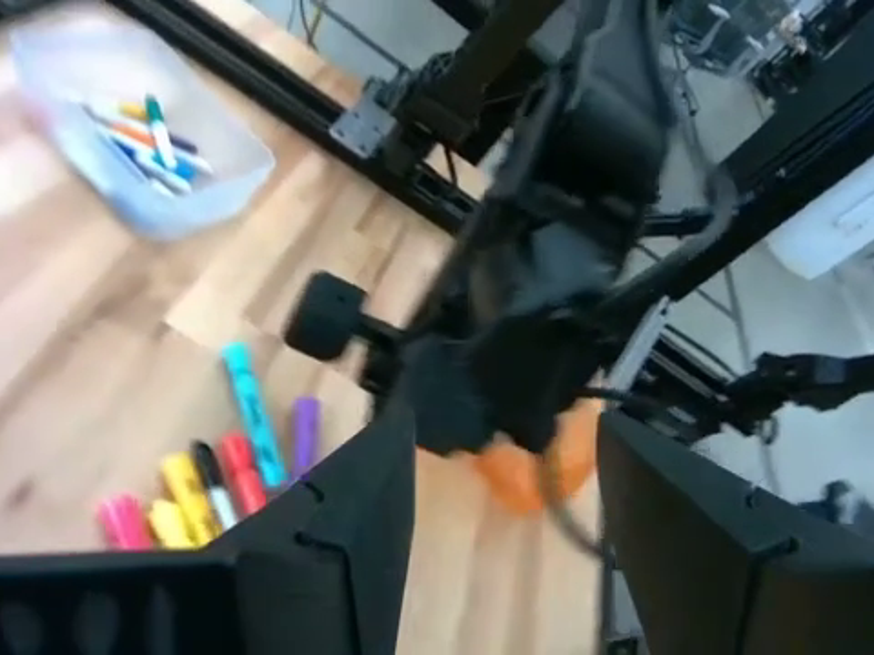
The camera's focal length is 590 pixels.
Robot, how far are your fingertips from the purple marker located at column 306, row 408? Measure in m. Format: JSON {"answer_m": 0.397}
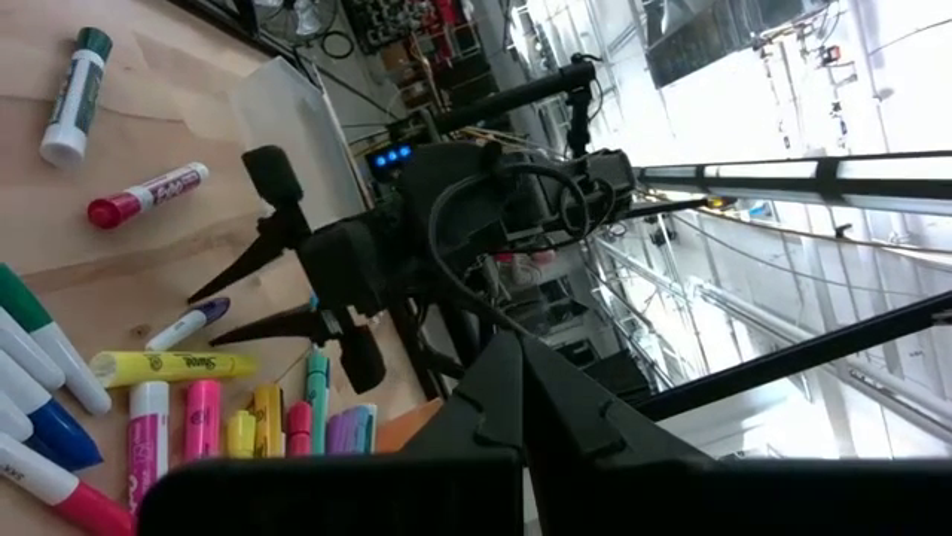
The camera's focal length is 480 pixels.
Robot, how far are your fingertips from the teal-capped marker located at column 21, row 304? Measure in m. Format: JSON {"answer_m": 0.245}
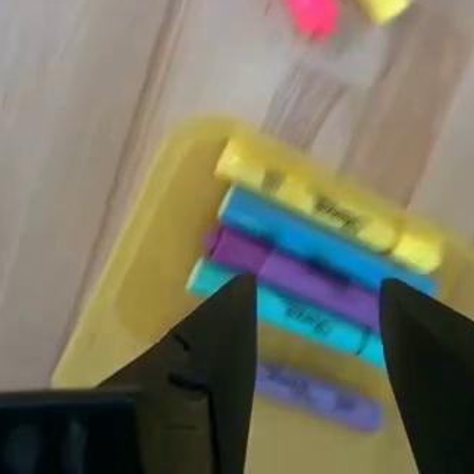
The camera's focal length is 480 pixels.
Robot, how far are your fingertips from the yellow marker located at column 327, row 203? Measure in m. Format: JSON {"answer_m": 0.117}
